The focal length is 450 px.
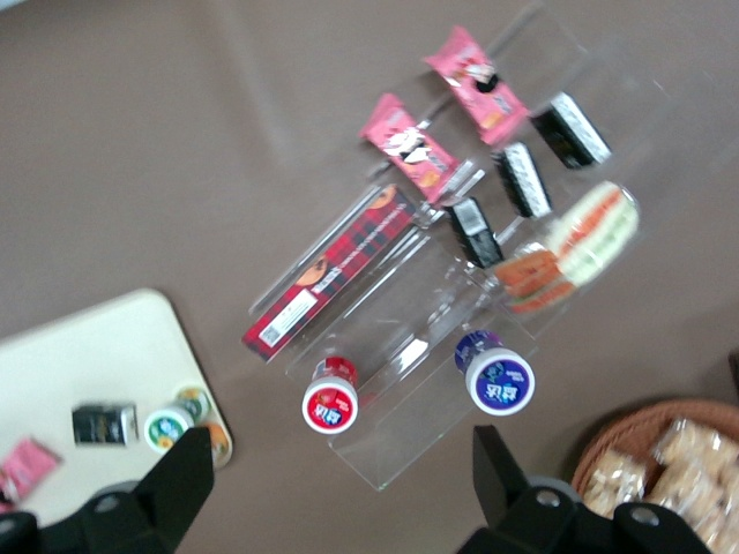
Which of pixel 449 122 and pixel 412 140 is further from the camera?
pixel 449 122

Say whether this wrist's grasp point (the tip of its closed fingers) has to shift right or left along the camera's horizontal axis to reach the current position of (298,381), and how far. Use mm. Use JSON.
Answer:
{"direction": "left", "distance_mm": 94}

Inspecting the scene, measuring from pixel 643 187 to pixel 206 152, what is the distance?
1.862ft

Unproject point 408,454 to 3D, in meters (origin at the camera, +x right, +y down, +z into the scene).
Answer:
(0.048, 0.250, 0.628)

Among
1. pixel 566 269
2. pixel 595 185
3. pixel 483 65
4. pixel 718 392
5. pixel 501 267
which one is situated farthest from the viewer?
pixel 718 392

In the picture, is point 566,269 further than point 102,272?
No

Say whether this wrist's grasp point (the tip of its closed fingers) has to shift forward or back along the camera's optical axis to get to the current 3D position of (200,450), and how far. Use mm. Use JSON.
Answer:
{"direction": "back", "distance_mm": 25}

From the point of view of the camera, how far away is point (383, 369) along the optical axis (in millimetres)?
605

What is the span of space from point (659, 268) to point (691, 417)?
0.659 ft

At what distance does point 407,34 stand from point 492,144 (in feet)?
0.565

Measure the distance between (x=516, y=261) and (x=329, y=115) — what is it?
30.9 centimetres

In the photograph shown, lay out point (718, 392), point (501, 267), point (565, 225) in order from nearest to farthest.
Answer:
1. point (565, 225)
2. point (501, 267)
3. point (718, 392)

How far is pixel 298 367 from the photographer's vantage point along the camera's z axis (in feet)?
1.981

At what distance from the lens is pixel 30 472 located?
0.594 metres

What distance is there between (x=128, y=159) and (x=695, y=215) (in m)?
0.742

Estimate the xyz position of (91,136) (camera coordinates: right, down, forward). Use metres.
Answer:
(-0.359, -0.179, 0.559)

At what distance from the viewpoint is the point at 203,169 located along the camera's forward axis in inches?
22.33

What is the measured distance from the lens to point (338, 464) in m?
0.632

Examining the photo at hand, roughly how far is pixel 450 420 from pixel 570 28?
531 mm

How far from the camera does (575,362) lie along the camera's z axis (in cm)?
61.3

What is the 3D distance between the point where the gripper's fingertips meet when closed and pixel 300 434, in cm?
50.7

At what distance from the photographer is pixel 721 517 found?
1.906ft

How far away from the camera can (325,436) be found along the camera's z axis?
2.050ft

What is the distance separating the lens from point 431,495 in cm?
64.1

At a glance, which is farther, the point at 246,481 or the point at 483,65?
the point at 246,481

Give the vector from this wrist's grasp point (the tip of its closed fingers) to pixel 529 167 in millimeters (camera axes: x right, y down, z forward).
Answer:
(161, -161, 279)

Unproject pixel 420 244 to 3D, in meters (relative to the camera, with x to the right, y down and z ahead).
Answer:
(0.060, -0.043, 0.575)
